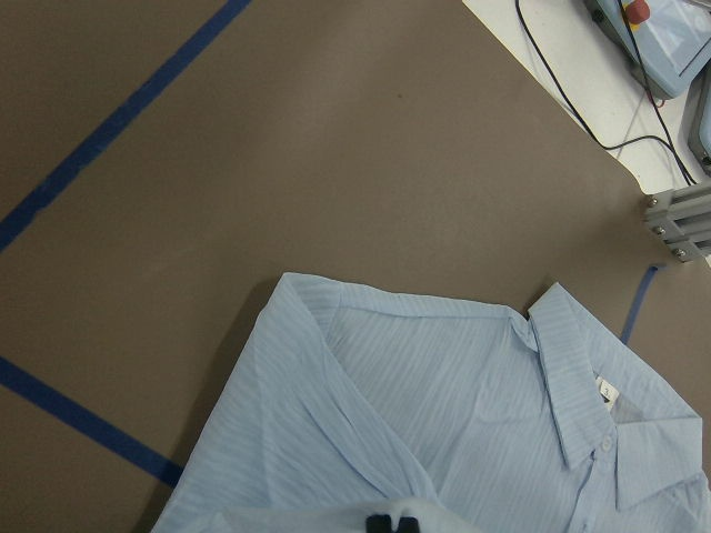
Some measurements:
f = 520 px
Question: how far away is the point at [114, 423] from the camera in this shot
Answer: Roughly 0.259 metres.

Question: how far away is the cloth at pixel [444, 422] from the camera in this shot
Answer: Roughly 0.346 metres.

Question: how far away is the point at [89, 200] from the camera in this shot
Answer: Roughly 0.271 metres.

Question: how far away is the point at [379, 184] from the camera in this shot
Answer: Roughly 0.356 metres.

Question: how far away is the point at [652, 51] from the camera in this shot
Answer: Roughly 0.663 metres.

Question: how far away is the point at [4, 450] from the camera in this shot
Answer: Roughly 0.237 metres.

